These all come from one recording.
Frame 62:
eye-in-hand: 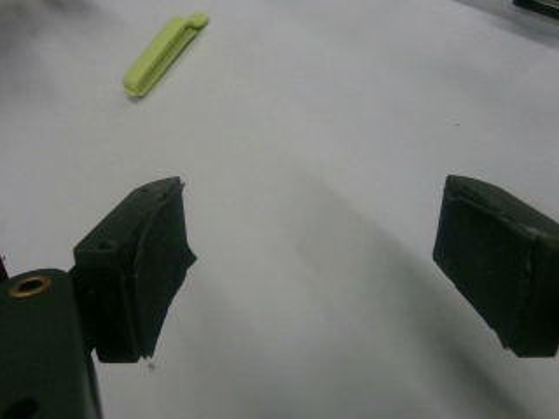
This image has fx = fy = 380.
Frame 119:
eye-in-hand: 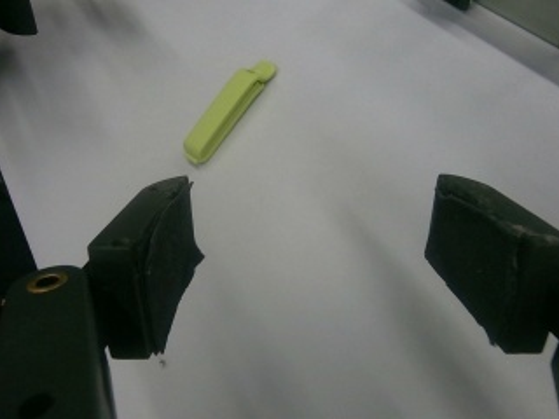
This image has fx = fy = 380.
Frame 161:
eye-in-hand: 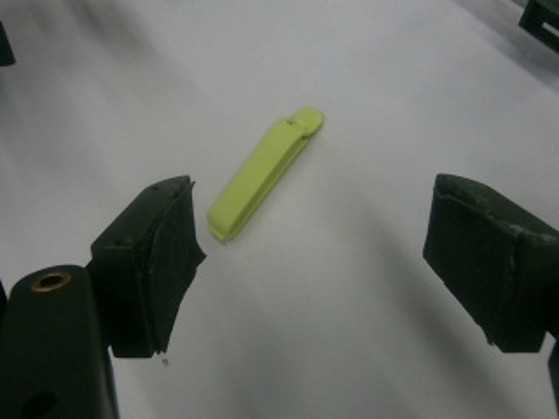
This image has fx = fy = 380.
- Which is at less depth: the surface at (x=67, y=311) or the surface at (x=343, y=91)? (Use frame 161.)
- the surface at (x=67, y=311)
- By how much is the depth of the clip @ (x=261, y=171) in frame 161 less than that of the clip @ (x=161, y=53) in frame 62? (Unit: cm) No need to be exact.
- 6cm
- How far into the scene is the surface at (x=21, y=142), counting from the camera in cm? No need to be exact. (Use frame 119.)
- 26cm
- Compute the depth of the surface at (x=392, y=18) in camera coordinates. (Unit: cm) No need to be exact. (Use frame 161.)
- 17cm
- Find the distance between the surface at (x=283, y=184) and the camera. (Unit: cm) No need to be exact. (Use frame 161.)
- 16cm
